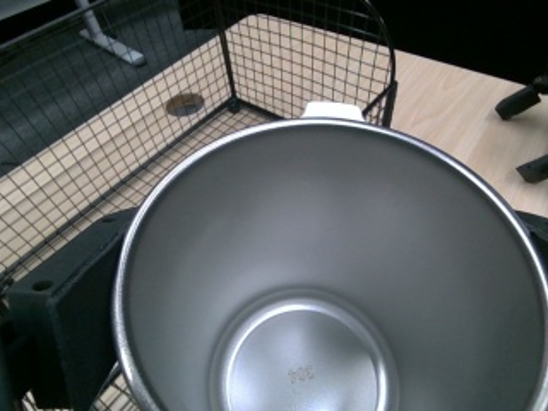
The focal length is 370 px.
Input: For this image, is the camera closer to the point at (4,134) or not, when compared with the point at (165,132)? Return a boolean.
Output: False
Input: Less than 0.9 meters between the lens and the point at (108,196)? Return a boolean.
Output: True
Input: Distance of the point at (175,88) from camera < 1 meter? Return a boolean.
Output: True
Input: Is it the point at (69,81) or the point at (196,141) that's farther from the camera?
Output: I'd go with the point at (69,81).
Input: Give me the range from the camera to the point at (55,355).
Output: 0.063 meters, roughly.
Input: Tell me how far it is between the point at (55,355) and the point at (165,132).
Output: About 0.413 meters, straight-line.
